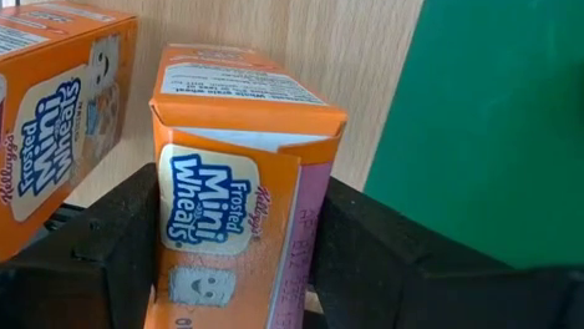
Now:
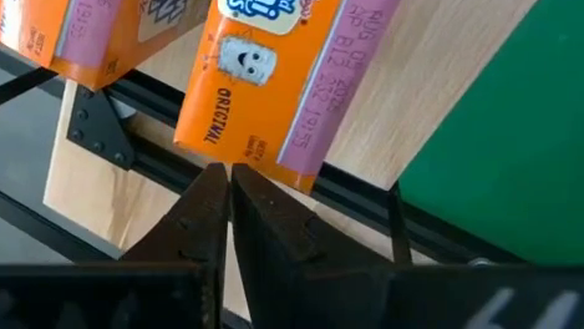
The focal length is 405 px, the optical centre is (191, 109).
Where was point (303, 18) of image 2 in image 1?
moved
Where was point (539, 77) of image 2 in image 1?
[441, 120]
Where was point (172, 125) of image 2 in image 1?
hidden
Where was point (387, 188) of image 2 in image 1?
hidden
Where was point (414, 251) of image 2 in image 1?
hidden
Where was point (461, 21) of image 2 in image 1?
[346, 98]
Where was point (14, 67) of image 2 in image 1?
out of view
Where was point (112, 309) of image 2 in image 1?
on the gripper
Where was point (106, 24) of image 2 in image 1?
out of view
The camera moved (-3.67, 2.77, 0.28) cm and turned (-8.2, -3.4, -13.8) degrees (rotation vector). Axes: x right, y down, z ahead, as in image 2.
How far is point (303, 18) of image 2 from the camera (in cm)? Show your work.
Match in image 1: it moved, so can't triangulate
Estimated depth ≈ 9.0 cm
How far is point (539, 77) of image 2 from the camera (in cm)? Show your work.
Match in image 1: (441, 120)
Lens distortion: small
Corrected for the turn = (441, 120) rotated by (8.2, 3.4, 13.8) degrees = (471, 126)
Parallax in x = 471 − 539 = -68 px
Pixels from centre = 471 − 191 = 280 px
Depth = (focal length × move right − pixels from centre × move ahead) / parallax = (405 × (-3.67) − 280 × 0.28) / (-68) = (-1486.35 − 78.4) / (-68) = -1564.75 / (-68) = 23.0 cm
